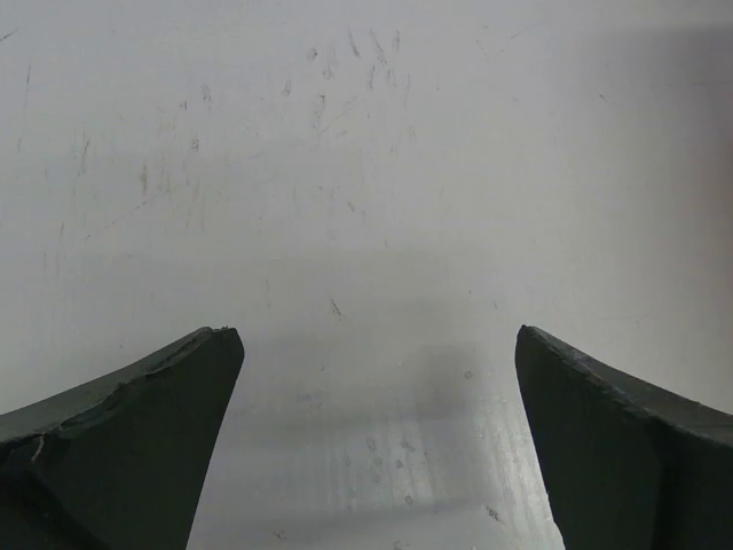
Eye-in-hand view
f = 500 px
<question>depth of the spot at x=717, y=30
Round it. Reply in plain English.</question>
<answer>About 25 centimeters.</answer>
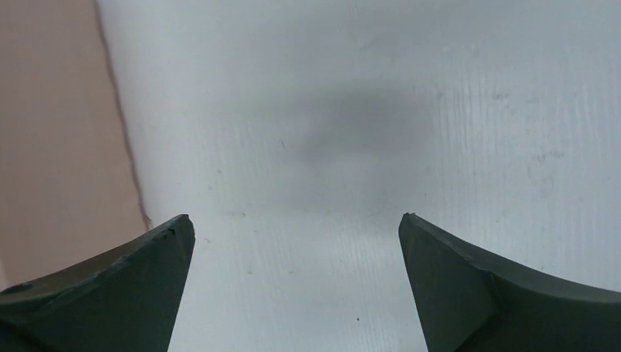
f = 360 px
<question>depth of the spot at x=520, y=221
Round it. Reply in plain English.</question>
<answer>About 24 centimeters.</answer>
